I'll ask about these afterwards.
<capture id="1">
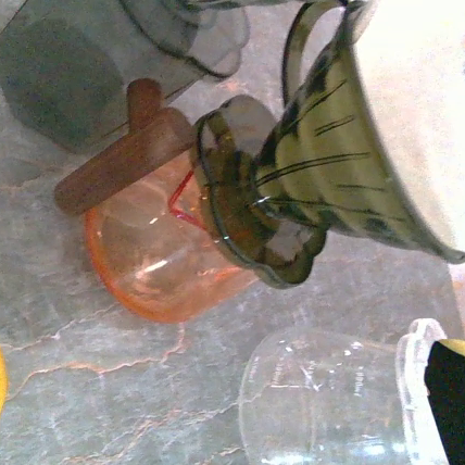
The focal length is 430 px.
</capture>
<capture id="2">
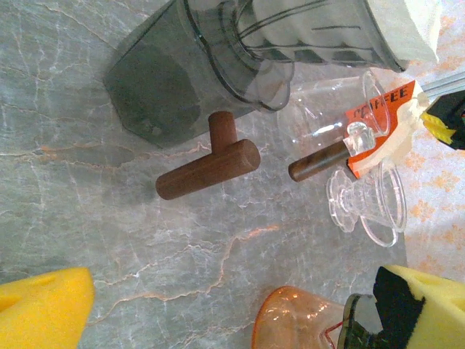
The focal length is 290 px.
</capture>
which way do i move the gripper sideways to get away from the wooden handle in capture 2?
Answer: left
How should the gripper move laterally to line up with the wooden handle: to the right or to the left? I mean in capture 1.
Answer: left
